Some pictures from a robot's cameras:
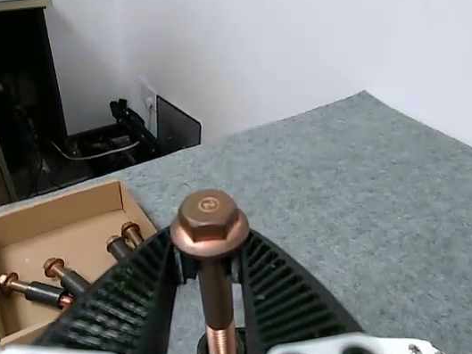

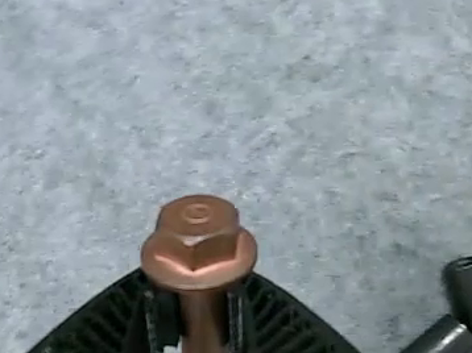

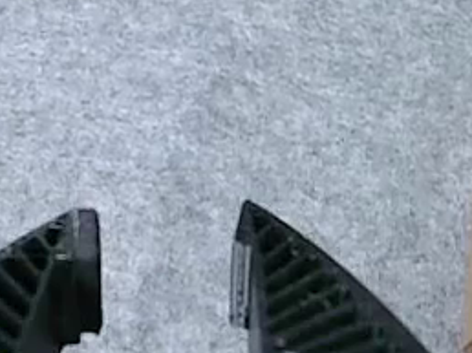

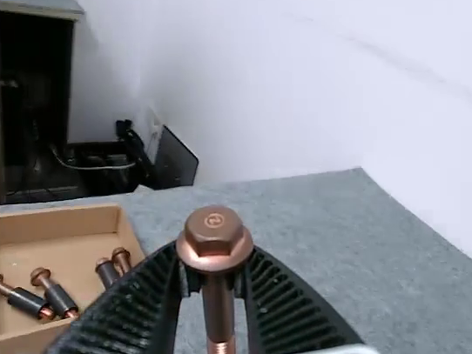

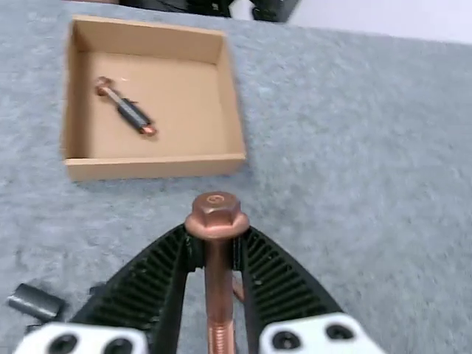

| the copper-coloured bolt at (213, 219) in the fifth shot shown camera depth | 4.6 in |
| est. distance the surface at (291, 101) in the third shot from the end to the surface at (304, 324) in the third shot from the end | 12.3 in |
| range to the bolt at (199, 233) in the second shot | 4.6 in |
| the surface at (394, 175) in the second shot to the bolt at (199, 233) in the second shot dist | 6.5 in |
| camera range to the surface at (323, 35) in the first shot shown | 29.9 in |
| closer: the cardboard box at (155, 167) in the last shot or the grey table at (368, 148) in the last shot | the cardboard box |
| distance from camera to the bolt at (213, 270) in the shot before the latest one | 4.3 in |
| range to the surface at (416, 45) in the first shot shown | 24.6 in |
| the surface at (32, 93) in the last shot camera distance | 13.6 in |
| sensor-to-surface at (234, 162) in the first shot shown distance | 22.5 in |
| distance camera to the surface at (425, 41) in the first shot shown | 24.1 in |
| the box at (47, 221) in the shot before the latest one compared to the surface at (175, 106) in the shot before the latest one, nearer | the box at (47, 221) in the shot before the latest one |
